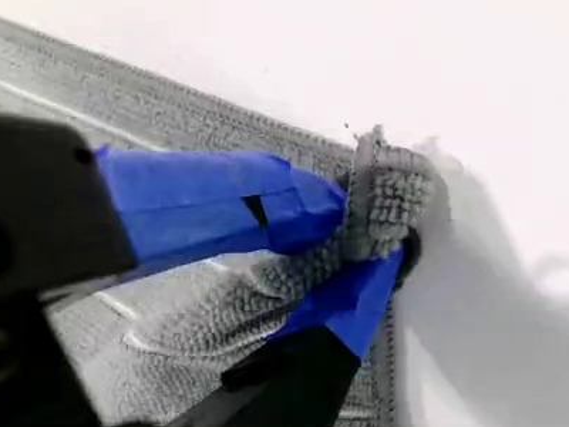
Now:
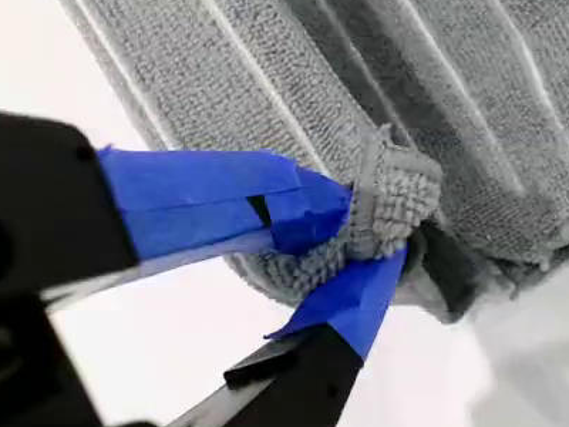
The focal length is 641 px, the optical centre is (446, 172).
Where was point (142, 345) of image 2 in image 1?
out of view
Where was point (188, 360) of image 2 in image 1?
out of view
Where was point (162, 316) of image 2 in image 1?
out of view
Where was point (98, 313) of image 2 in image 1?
out of view
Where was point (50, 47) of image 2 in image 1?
out of view
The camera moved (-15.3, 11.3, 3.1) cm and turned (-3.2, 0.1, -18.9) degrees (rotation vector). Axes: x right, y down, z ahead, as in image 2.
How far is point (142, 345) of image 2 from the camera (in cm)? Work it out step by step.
In image 1: out of view, so can't triangulate
Depth by eye ≈ 29.6 cm
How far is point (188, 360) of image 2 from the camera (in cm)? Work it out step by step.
In image 1: out of view, so can't triangulate
Depth by eye ≈ 28.5 cm
